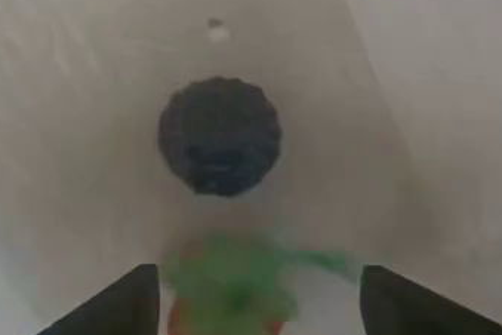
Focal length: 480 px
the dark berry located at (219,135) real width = 25 millimetres.
